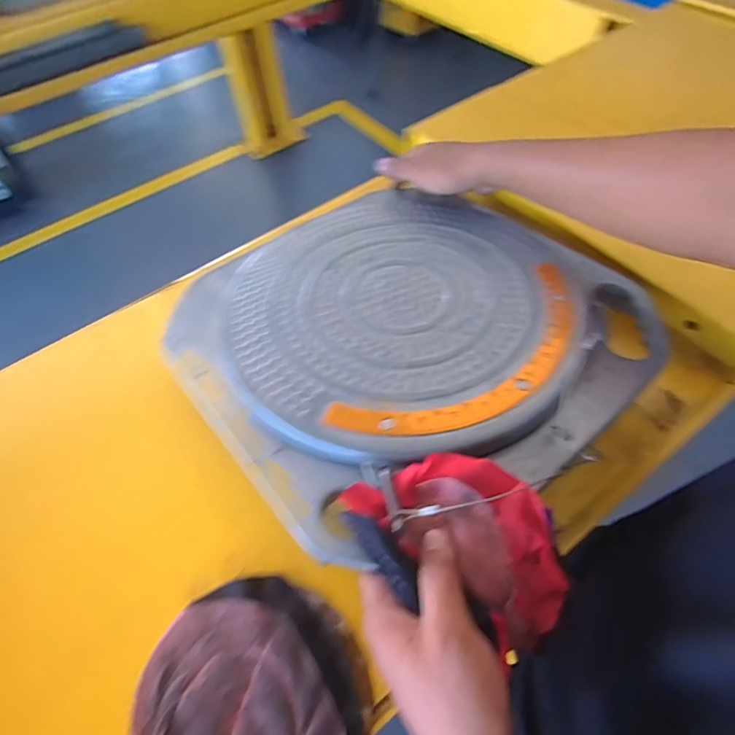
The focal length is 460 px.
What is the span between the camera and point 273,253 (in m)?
0.50

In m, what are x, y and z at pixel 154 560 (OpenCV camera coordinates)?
(-0.291, 0.264, 0.632)

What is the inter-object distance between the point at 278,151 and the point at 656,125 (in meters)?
2.09

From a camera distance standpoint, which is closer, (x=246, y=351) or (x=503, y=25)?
(x=246, y=351)

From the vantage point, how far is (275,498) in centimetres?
33.5

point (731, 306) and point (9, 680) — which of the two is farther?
point (9, 680)

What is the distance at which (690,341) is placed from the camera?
0.47 m

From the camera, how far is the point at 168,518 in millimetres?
655

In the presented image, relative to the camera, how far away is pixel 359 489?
0.31 meters

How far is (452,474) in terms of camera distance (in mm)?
312

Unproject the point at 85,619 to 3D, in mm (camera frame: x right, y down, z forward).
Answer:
(-345, 309, 565)

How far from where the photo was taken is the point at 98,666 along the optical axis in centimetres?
55.0

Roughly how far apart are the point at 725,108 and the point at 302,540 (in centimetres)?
99.6

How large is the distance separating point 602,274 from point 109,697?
2.374ft

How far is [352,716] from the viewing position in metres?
0.32

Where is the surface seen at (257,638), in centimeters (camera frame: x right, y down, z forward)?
(-8.3, 20.4, 34.8)

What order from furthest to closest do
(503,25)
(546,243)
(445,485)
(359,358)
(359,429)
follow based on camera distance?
(503,25)
(546,243)
(359,358)
(359,429)
(445,485)

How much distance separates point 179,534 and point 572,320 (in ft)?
1.93

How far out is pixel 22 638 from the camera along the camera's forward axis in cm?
51.5

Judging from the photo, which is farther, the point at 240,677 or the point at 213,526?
the point at 213,526

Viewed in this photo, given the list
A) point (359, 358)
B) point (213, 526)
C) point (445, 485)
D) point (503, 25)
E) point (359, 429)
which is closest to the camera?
point (445, 485)

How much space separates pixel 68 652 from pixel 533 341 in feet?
2.04

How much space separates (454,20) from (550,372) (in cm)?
128.7
